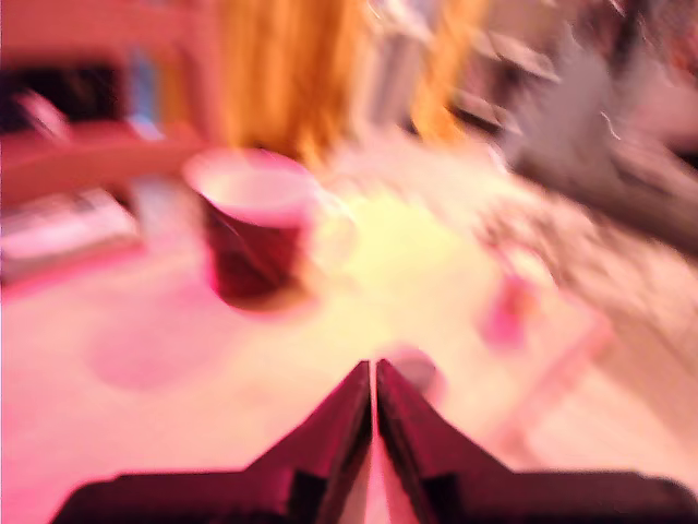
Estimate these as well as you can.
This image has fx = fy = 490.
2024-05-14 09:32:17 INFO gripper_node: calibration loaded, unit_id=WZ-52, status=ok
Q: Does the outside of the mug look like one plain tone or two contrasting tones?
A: Two contrasting tones
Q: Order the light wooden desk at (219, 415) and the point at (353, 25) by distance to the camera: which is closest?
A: the light wooden desk at (219, 415)
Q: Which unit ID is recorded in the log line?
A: WZ-52
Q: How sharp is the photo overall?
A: Very blurry
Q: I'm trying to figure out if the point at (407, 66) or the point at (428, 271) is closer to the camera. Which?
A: the point at (428, 271)
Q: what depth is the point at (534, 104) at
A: 240.7 cm
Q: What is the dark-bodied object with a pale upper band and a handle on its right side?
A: It is a mug.
